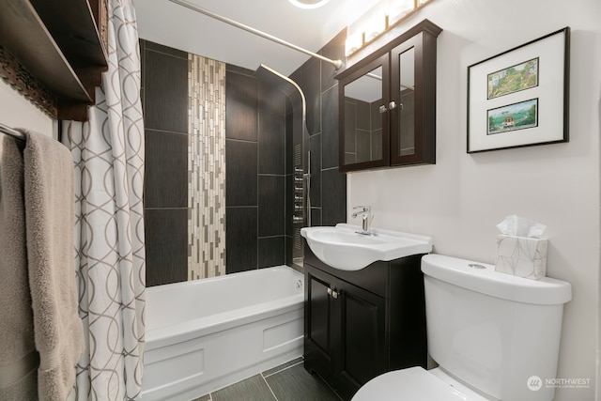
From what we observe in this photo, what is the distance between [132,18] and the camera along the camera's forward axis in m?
1.22

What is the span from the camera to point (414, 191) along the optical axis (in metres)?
1.36

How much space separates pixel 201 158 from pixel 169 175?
30 centimetres

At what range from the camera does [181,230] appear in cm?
216

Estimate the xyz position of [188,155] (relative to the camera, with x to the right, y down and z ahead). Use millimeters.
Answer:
(-983, -395, 2172)

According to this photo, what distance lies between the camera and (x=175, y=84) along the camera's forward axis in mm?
2105

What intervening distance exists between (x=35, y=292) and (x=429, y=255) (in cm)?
131

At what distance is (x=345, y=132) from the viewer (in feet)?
5.63

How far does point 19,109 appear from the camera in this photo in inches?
28.5

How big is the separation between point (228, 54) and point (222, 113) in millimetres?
495

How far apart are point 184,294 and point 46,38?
1.95 meters

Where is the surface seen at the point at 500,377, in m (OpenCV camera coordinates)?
(0.67, 0.59, 0.82)

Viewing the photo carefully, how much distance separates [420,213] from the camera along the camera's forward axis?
52.4 inches

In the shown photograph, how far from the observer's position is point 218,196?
233 centimetres

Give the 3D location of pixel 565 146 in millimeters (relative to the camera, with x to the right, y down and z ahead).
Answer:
(907, -186, 848)

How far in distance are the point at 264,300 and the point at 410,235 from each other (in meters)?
1.65

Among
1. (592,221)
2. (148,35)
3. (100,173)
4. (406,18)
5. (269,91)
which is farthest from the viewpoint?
(269,91)

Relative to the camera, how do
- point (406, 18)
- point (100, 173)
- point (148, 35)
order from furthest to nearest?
point (148, 35) > point (406, 18) > point (100, 173)

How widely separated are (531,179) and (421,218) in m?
0.49

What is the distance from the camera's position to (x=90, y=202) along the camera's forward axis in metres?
1.01

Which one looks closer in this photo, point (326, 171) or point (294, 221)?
point (326, 171)

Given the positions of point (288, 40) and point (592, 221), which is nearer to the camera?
point (592, 221)
